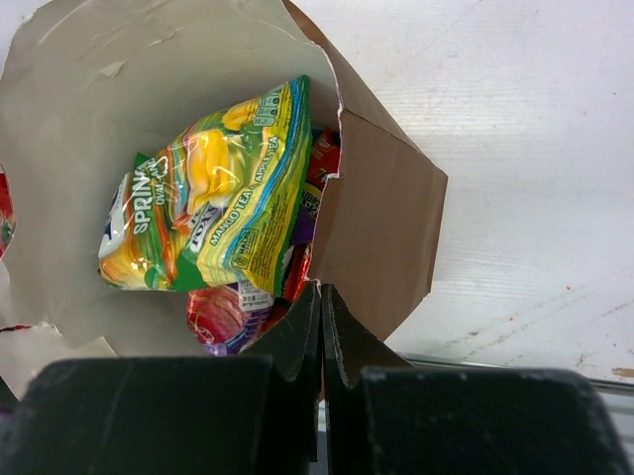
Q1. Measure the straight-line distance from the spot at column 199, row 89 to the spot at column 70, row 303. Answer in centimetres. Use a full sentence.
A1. The segment joining the spot at column 199, row 89 and the spot at column 70, row 303 has a length of 14.4 centimetres.

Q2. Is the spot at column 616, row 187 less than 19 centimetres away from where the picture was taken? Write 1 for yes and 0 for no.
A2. 0

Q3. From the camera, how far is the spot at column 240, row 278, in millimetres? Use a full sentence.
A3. The distance between the lens and the spot at column 240, row 278 is 186 millimetres.

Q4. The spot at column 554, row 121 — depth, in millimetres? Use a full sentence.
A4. In this image, the depth of the spot at column 554, row 121 is roughly 348 millimetres.

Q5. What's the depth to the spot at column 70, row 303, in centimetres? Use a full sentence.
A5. The spot at column 70, row 303 is at a depth of 22.0 centimetres.

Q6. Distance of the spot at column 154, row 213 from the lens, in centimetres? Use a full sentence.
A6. The range from the camera to the spot at column 154, row 213 is 21.4 centimetres.

